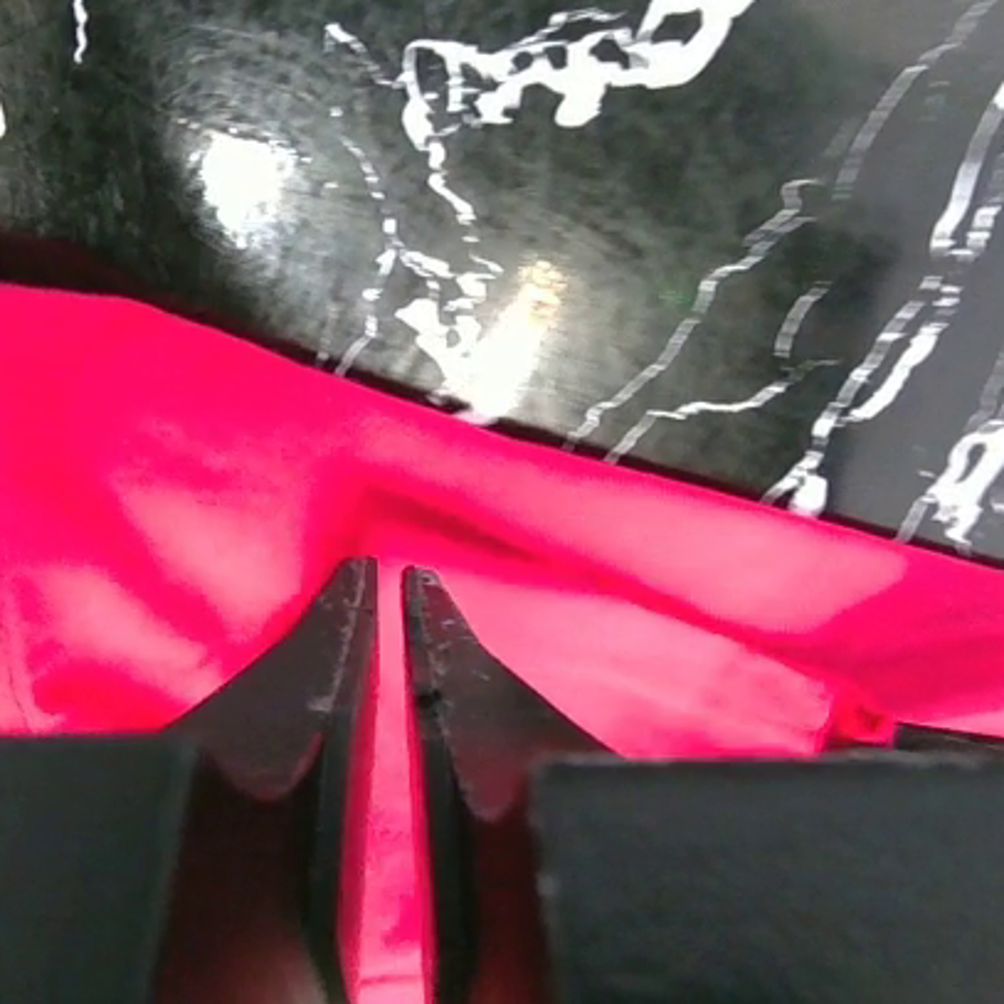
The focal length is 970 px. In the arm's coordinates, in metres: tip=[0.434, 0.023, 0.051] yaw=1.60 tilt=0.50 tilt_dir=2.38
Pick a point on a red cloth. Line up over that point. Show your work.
Red cloth: at (35, 511)
Where the gripper would land: (337, 502)
Error right in the image ~ -0.050 m
Error up in the image ~ 0.009 m
Image right, in the arm's axes = (cos(yaw), sin(yaw)) = (cos(1.60), sin(1.60)) = (-0.029, 1.000)
Image up, in the arm's axes = (-sin(yaw), cos(yaw)) = (-1.000, -0.029)
Move = error right * image right + error up * image up = -0.050 * (-0.029, 1.000) + 0.009 * (-1.000, -0.029) = (-0.008, -0.050) m
Target = tip + move = (0.434, 0.023) + (-0.008, -0.050) = (0.426, -0.027) m
Length of the move = sqrt((-0.008)**2 + (-0.050)**2) = 0.051 m
Already lined up (within 0.02 m)? 0.051 >= 0.02, so no
